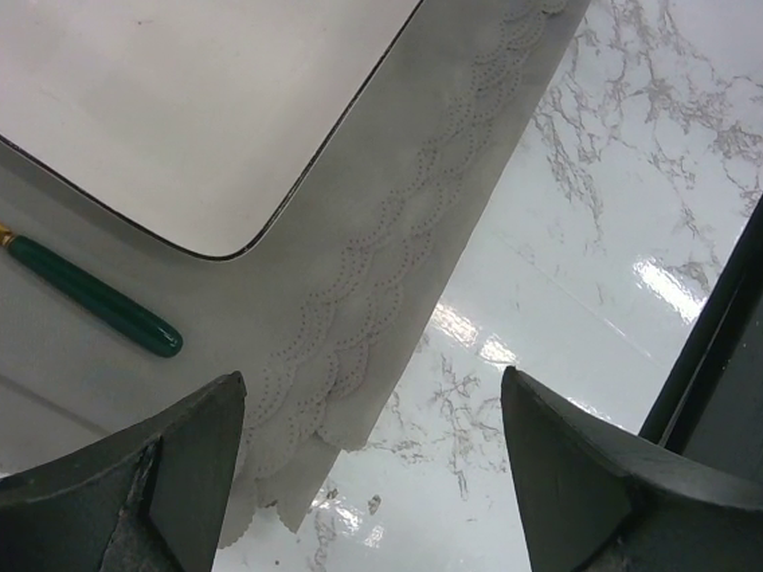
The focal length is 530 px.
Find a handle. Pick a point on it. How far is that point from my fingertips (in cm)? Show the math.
Where the fingertips would meet: at (371, 384), depth ~ 14.9 cm
Handle: at (105, 302), depth ~ 23.2 cm
Ahead = object depth - fingertip depth = 23.2 - 14.9 = 8.3 cm
Right of the fingertips ~ -11.9 cm
Down from the fingertips ~ -2.6 cm
Total distance = sqrt(ahead**2 + right**2 + down**2) = sqrt(8.3**2 + (-11.9)**2 + (-2.6)**2) = 14.7 cm
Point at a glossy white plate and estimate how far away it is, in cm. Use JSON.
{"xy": [186, 109], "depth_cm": 23.9}
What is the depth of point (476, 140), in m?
0.292
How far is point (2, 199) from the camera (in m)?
0.224
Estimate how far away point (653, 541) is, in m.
0.067
